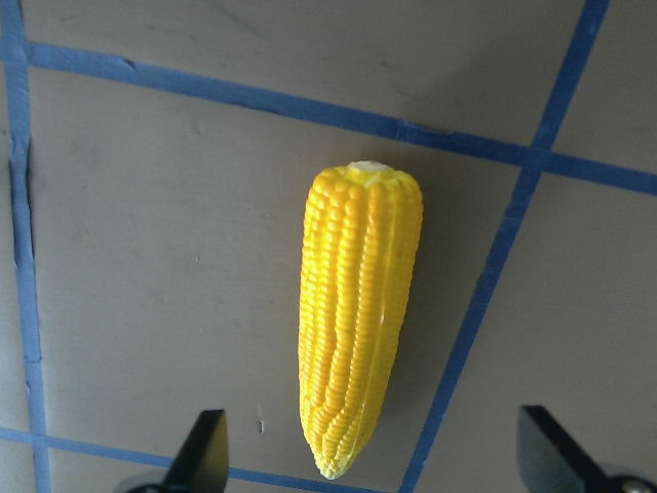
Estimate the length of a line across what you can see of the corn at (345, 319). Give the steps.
Real span ≈ 4.6 cm
Edges: (300, 313), (399, 326)
Apparent span = √((399 - 300)² + (326 - 313)²) = 100 px
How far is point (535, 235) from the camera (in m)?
0.24
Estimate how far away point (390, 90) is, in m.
0.21
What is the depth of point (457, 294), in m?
0.25
